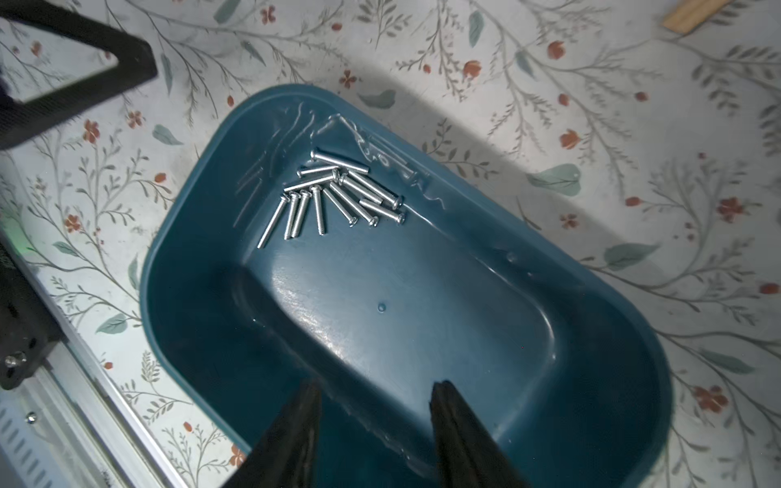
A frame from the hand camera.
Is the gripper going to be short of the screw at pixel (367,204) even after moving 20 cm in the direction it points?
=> no
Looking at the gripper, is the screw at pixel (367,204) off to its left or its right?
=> left
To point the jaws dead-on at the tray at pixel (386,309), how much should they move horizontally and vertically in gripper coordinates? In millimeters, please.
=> right 3 mm, then down 40 mm
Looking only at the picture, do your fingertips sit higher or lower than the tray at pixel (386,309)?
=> lower
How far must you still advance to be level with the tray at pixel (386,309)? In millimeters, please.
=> ~91 mm
